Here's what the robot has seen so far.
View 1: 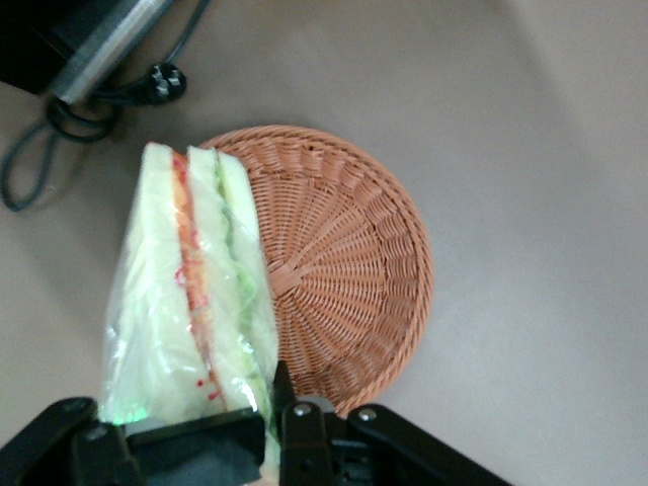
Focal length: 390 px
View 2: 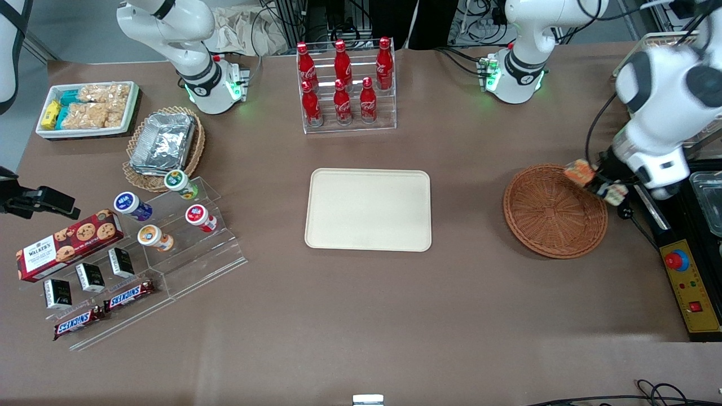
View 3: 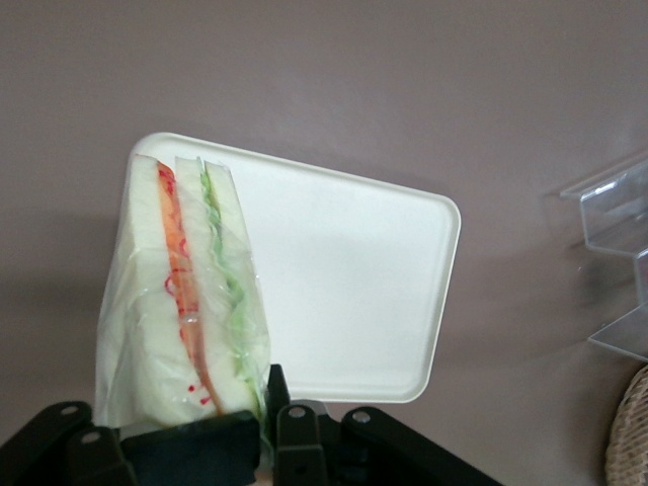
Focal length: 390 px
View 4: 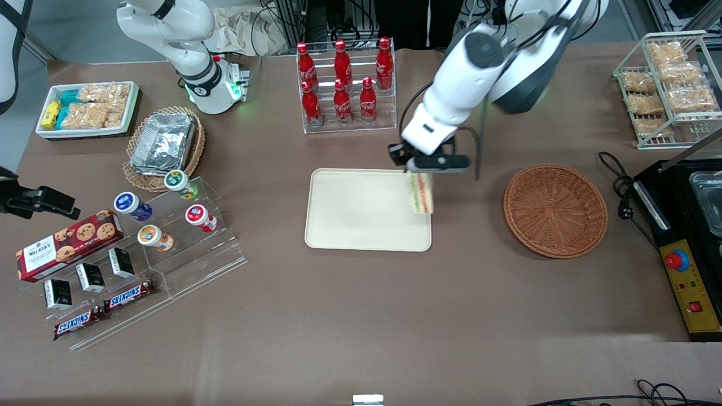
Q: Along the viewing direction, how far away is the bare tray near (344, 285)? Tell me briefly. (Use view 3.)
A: Estimated at 45.2 centimeters.
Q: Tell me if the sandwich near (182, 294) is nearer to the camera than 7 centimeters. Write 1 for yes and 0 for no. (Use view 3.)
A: 0
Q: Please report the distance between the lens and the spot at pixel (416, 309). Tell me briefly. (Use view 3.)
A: Depth: 48.5 centimeters.
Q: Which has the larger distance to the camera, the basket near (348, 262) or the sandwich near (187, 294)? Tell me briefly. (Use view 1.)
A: The basket is further away.
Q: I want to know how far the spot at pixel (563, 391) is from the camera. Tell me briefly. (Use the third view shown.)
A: It's roughly 57.7 centimeters from the lens.
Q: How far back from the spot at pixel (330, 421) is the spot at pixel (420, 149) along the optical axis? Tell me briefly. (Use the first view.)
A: 29.5 centimeters, approximately.
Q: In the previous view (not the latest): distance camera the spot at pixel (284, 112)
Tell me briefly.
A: Estimated at 41.5 centimeters.
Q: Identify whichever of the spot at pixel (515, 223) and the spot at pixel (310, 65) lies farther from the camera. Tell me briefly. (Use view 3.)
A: the spot at pixel (515, 223)
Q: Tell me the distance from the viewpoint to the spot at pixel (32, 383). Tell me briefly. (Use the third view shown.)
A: About 37.0 centimeters from the camera.
